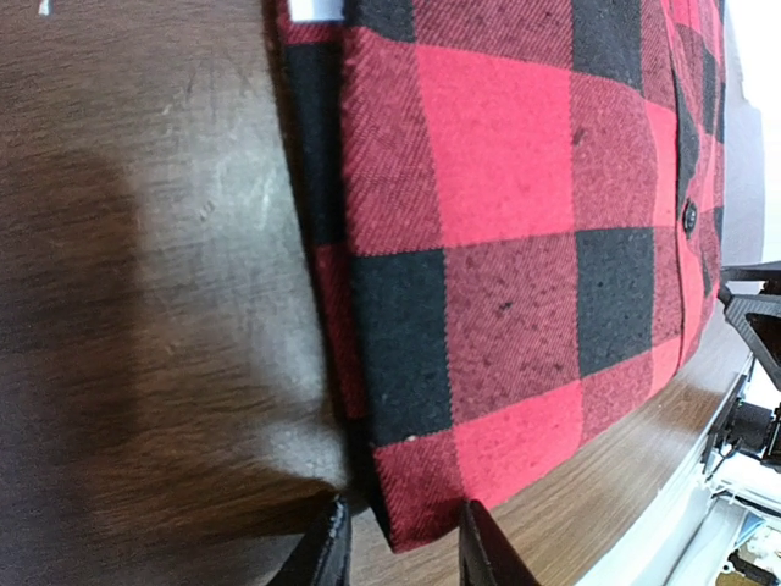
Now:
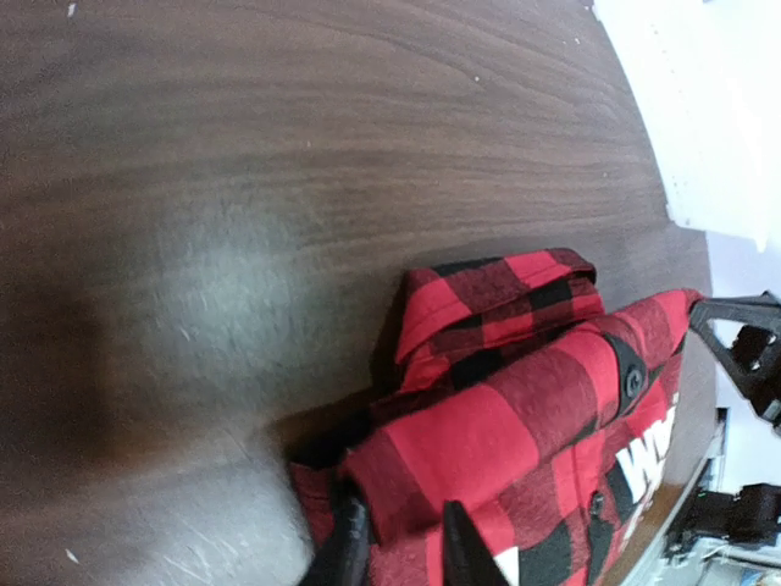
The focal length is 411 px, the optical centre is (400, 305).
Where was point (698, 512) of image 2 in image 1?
[736, 422]
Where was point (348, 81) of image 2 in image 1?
out of view
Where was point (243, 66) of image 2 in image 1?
out of view
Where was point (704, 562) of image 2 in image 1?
[712, 498]
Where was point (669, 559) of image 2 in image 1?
[705, 467]
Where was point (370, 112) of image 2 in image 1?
out of view
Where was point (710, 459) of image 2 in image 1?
[745, 376]
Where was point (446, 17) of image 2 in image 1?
out of view
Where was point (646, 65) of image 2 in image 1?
out of view
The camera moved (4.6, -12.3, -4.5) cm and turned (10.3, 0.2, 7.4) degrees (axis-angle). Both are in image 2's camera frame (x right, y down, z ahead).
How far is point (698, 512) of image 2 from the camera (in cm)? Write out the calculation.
Match in image 1: (736, 422)
Lens distortion: too large to triangulate
Depth ≈ 41.2 cm
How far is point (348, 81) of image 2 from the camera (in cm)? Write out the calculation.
Match in image 1: out of view, so can't triangulate
Depth ≈ 16.4 cm
